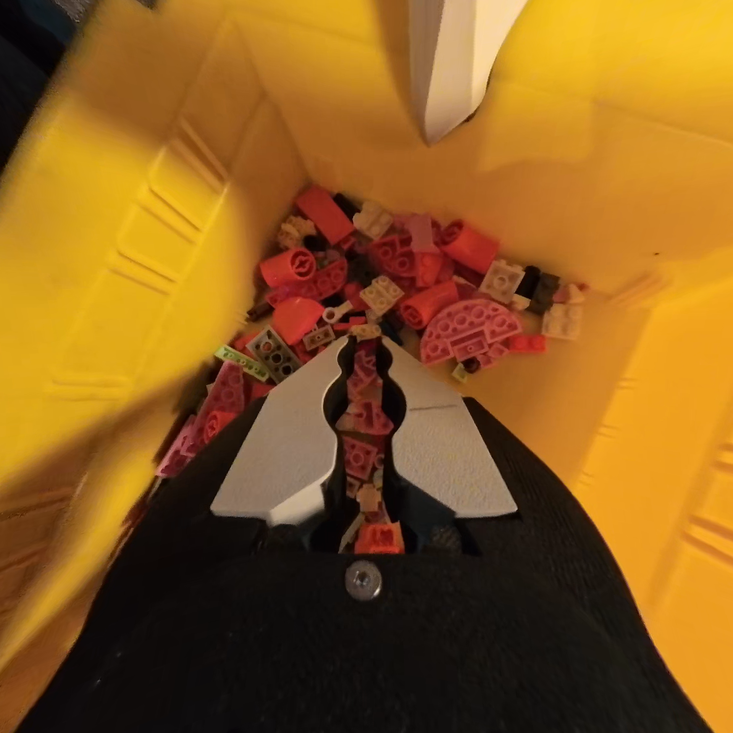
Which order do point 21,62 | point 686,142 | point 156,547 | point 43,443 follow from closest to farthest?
point 156,547
point 686,142
point 43,443
point 21,62

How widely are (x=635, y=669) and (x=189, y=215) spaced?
159 mm

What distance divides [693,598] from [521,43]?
5.75 inches

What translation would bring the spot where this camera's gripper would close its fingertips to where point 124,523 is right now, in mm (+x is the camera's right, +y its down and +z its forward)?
(-122, 93, 2)

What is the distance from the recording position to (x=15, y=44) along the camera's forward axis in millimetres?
132

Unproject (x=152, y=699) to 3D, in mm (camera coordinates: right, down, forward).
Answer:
(-27, 42, 39)

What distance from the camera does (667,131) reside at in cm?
8.1

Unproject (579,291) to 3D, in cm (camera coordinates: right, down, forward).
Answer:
(10.1, -3.6, 14.6)

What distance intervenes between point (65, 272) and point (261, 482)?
0.083 meters

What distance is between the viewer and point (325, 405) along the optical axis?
9.5 centimetres

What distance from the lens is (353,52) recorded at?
0.305ft

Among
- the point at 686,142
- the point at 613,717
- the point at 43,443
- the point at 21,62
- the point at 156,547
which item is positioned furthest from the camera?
the point at 21,62

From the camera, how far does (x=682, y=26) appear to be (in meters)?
0.064

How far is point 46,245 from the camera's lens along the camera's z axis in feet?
0.265

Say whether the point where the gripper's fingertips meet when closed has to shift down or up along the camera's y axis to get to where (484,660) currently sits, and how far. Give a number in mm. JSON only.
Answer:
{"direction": "down", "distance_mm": 54}

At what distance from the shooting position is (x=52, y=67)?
0.149 m

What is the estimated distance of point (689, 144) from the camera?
81 millimetres

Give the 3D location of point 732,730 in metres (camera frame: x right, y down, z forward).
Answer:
(0.077, 0.076, 0.065)

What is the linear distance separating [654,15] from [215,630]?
140 millimetres

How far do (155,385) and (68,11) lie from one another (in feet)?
2.816

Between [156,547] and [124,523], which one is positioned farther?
[124,523]

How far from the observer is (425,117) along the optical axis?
0.284ft

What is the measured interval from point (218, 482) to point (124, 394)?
8.3 centimetres

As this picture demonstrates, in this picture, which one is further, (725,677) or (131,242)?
(131,242)

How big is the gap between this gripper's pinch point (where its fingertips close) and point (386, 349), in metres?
0.033

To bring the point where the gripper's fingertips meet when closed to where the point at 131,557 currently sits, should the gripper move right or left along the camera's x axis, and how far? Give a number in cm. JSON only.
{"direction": "left", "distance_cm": 4.3}

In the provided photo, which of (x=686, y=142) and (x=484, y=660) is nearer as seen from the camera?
(x=484, y=660)
